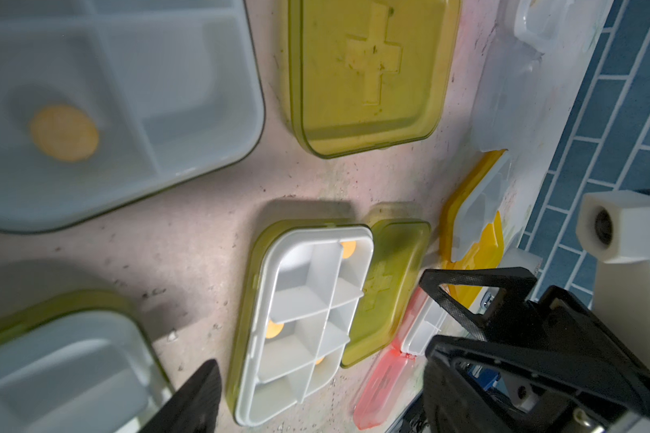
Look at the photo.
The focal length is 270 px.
the white tray at [310, 293] from gripper fingertips = 41 millimeters.
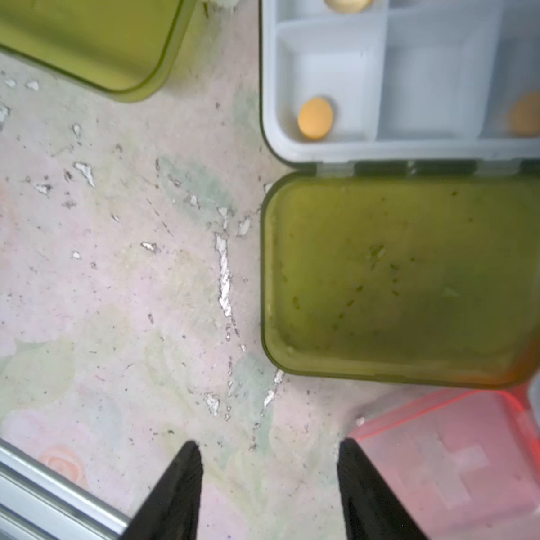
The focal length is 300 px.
the round orange pill at [317, 111] from gripper fingertips = 105 millimeters.
